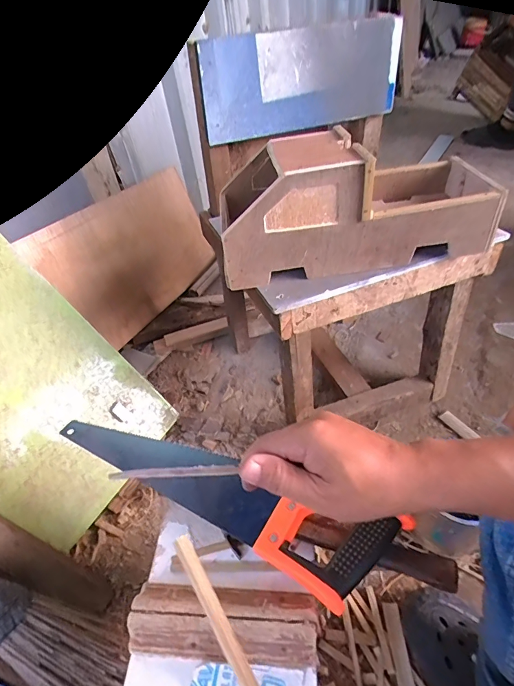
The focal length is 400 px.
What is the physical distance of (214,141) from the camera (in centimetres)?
69.9

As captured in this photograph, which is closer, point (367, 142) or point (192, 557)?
point (192, 557)

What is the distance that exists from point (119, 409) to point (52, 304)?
0.23 m

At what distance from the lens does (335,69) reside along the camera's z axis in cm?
69.1

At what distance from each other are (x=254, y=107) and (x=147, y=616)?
28.98 inches

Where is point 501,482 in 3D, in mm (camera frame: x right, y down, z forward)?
(154, 88, 253)

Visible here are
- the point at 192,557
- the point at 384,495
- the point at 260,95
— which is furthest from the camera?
the point at 260,95

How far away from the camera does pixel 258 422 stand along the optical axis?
0.91 meters

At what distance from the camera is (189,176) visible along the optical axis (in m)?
1.27

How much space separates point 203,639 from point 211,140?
0.71 metres

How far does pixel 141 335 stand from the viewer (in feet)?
3.63

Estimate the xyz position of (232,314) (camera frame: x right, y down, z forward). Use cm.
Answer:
(-6.1, -7.2, 100.7)

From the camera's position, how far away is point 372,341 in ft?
3.38

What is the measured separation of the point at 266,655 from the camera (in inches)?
14.47

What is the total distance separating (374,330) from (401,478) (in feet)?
2.72

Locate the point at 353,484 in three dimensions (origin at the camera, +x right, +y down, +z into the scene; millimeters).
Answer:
(63, 93, 263)

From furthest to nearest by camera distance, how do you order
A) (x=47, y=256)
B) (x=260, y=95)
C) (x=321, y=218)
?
(x=47, y=256), (x=260, y=95), (x=321, y=218)

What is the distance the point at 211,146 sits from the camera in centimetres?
70.7

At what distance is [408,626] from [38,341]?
0.76 metres

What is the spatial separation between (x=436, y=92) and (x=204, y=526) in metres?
2.31

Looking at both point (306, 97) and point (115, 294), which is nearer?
point (306, 97)

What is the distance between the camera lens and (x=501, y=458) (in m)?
0.26

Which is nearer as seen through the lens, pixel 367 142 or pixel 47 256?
pixel 367 142
